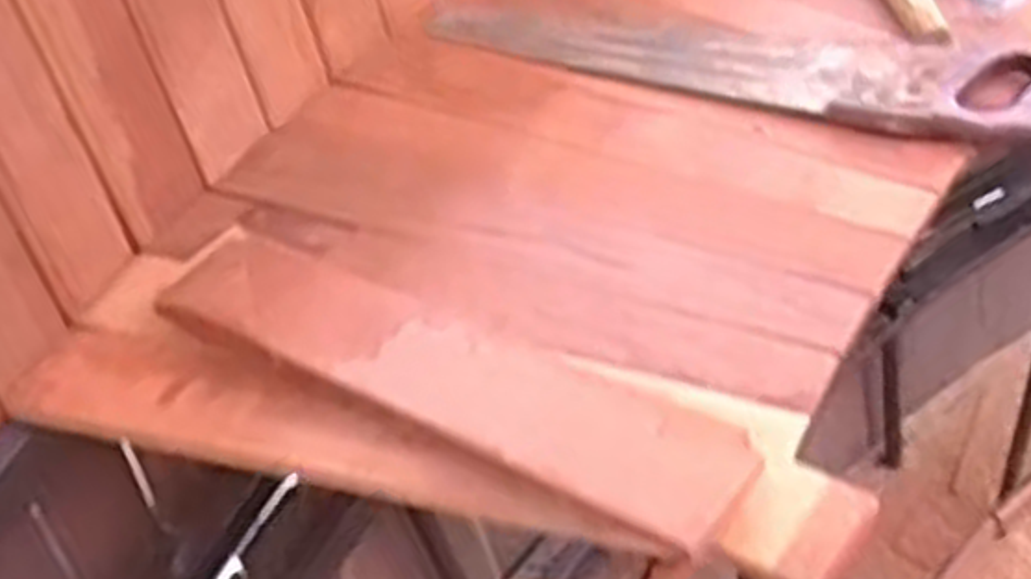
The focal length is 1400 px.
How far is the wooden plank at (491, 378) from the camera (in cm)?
72.2
